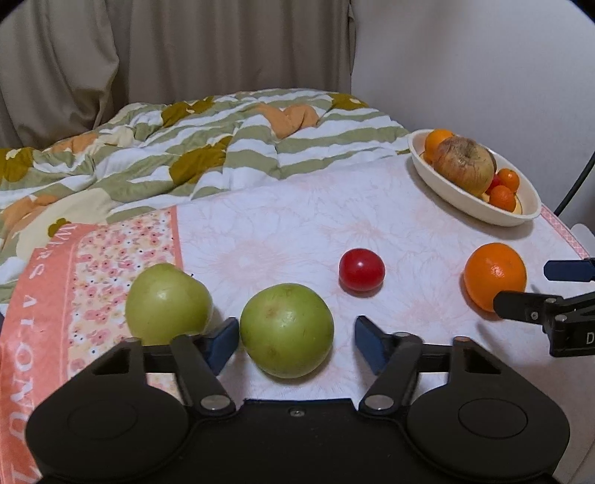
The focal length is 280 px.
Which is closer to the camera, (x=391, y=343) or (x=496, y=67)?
(x=391, y=343)

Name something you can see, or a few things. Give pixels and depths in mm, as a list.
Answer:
- small red tomato (362, 274): 184 mm
- green fruit (286, 330): 125 mm
- pale floral cloth (260, 231): 234 mm

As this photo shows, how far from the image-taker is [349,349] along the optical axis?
0.552ft

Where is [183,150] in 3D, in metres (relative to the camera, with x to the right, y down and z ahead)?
(-0.323, -0.309, 0.695)

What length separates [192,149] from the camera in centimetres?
69.7

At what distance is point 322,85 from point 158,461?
5.250ft

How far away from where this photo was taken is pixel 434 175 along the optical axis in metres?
0.26

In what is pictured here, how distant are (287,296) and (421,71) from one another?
1.10 m

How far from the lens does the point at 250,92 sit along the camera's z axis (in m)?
1.07

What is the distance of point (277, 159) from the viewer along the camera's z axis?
66.8 cm

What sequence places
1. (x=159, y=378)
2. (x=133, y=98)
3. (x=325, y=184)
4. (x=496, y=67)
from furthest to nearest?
(x=133, y=98)
(x=496, y=67)
(x=325, y=184)
(x=159, y=378)

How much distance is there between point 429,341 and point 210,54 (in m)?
1.36

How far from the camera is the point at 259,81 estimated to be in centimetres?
117.2

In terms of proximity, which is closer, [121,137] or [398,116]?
[121,137]

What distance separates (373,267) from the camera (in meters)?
0.19

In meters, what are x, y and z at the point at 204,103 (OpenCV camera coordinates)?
(-0.371, -0.621, 0.939)

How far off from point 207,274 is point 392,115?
46.24 inches

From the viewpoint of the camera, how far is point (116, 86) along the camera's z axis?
2.747 feet
